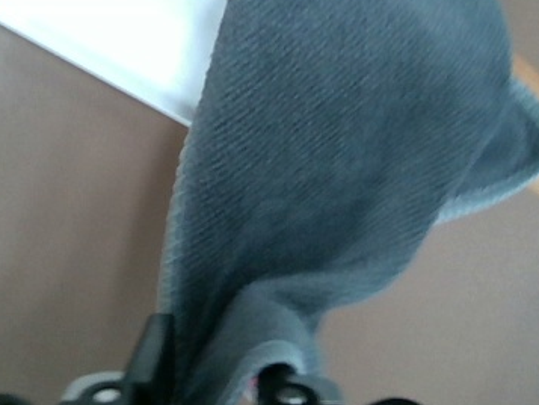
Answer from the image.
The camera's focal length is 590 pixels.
- How far to the left or right of where the gripper is pointing is the grey towel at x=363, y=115 in cm?
- Just about 4.1cm right.
- In the wrist cam view, is the grey towel up or down from where the gripper points, and by how much in cm?
- Jog 6.6cm up.
